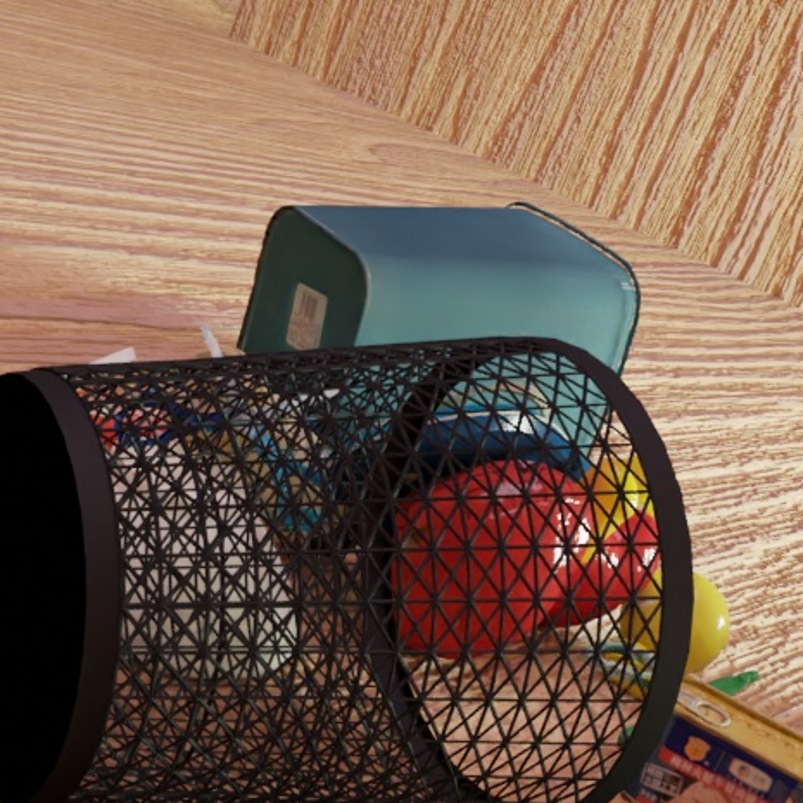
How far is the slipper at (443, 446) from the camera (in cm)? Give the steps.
Edges: (327, 473), (583, 450)
Real span parallel to the image plane ~ 15.3 cm
Span in pixels = sqrt((583 - 327)**2 + (473 - 450)**2) = 257 px
Focal length ~ 1580 px
Depth = focal length * real span / span in pixels = 1580 * 15.3 / 257 = 94.1 cm
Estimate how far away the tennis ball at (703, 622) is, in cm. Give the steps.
Edges: (643, 590), (721, 651)
Real span parallel to the image plane ~ 6.0 cm
Span in pixels = sqrt((721 - 643)**2 + (651 - 590)**2) = 99 px
Depth = focal length * real span / span in pixels = 1580 * 6.0 / 99 = 95.8 cm
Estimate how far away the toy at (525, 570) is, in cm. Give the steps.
Edges: (396, 608), (657, 523)
Real span parallel to the image plane ~ 15.6 cm
Span in pixels = sqrt((657 - 396)**2 + (608 - 523)**2) = 274 px
Depth = focal length * real span / span in pixels = 1580 * 15.6 / 274 = 90.0 cm
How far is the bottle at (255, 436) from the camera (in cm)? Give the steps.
Edges: (200, 372), (346, 513)
Real span parallel to the image plane ~ 11.4 cm
Span in pixels = sqrt((346 - 200)**2 + (513 - 372)**2) = 203 px
Depth = focal length * real span / span in pixels = 1580 * 11.4 / 203 = 88.7 cm
